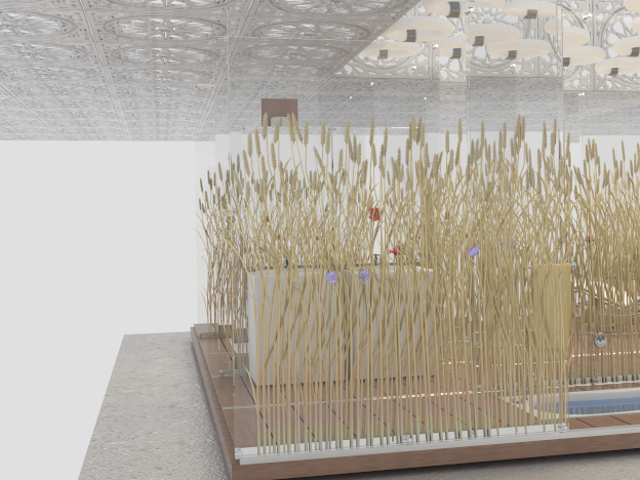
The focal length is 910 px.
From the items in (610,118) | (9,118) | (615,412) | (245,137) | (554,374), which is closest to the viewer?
(245,137)

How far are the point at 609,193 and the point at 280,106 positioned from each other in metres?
2.80

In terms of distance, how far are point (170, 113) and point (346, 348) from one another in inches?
372

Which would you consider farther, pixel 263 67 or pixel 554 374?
pixel 554 374

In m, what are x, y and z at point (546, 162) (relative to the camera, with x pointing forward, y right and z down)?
(4.84, 1.22, -0.42)

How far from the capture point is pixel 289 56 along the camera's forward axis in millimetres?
4597

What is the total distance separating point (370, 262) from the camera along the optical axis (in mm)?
4686

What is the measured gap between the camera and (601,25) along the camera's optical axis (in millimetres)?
6219

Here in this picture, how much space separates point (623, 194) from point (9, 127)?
11601mm

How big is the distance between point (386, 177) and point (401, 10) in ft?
2.87

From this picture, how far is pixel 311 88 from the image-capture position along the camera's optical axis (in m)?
4.62

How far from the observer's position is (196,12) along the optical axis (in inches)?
277

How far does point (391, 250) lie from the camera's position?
4704 millimetres

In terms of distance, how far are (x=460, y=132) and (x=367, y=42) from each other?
675 mm

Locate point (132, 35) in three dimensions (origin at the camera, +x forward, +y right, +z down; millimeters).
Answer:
(7910, -1598, -1755)

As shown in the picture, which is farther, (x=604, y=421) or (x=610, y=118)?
(x=610, y=118)

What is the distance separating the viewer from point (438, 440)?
4.76m

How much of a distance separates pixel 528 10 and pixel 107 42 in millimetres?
4552

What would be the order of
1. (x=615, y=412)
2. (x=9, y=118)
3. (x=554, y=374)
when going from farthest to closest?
(x=9, y=118) → (x=615, y=412) → (x=554, y=374)

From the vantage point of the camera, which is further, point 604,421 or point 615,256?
point 615,256

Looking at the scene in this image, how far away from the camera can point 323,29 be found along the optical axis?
4.62 metres

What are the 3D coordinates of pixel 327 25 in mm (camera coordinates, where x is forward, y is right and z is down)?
(4626, 40, -1095)

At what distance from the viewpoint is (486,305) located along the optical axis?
480cm
